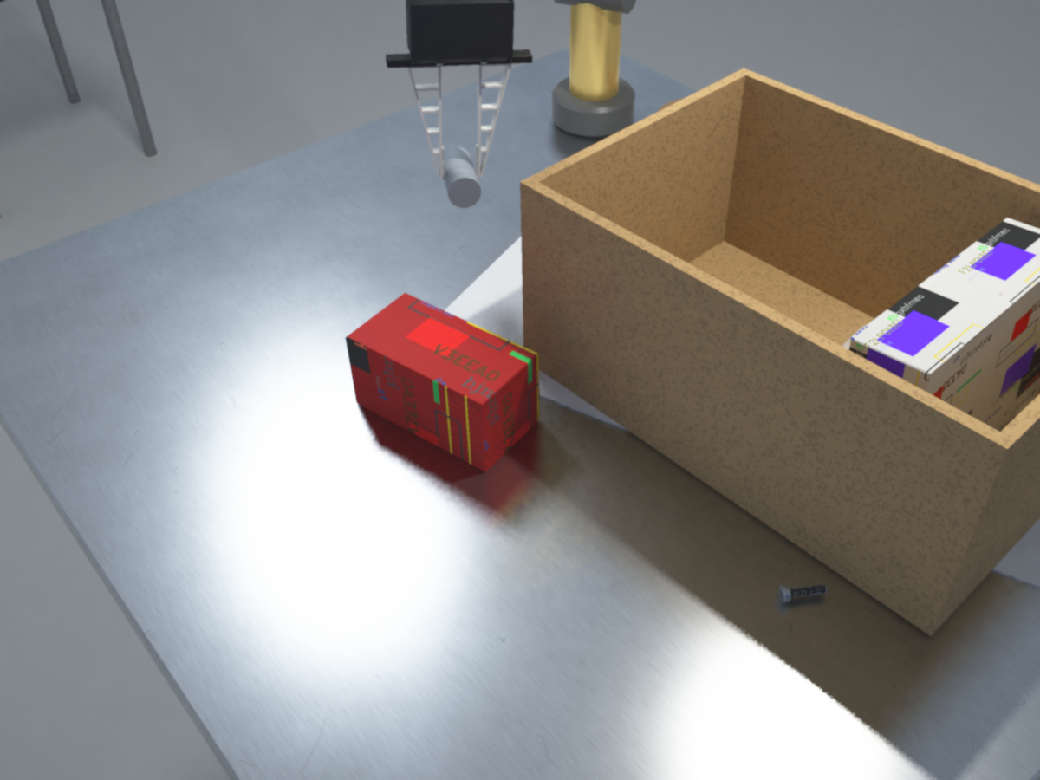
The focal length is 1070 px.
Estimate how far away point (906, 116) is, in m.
2.569
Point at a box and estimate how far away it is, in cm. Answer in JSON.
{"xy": [445, 380], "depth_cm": 77.1}
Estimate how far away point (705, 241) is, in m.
0.985
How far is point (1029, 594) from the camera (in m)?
0.706
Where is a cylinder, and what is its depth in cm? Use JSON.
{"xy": [460, 178], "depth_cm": 85.9}
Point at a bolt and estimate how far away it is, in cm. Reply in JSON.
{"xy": [800, 591], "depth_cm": 70.2}
